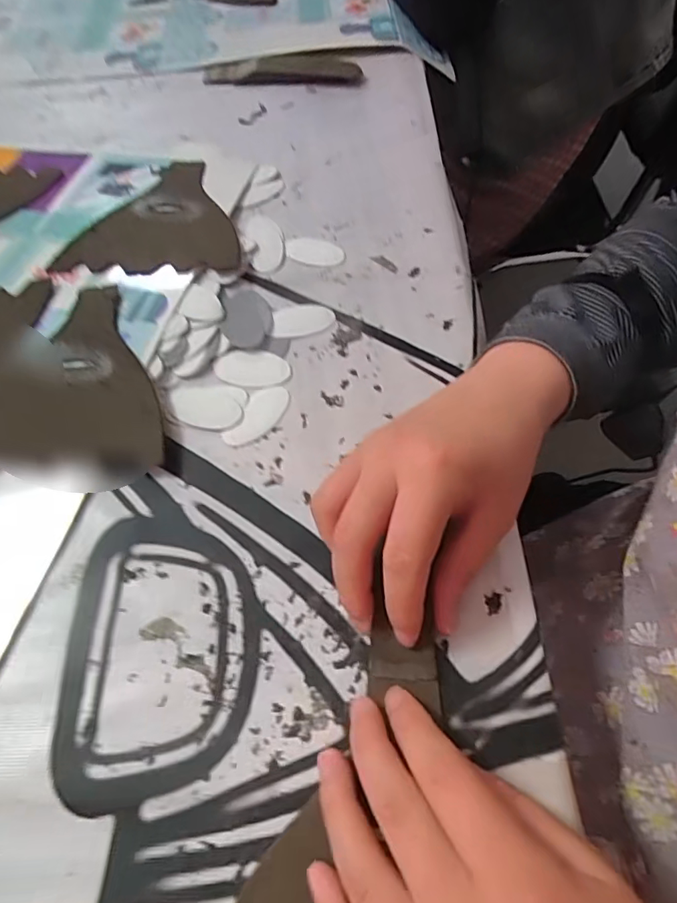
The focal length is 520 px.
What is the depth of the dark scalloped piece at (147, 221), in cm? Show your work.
Endpoints: (48, 265), (242, 263)
Physical span ≈ 15.3 cm
Span in pixels = √((242 − 48)² + (265 − 263)²) = 194 px
Depth = focal length × physical span / span in pixels = 520 × 15.3 / 194 = 41.0 cm
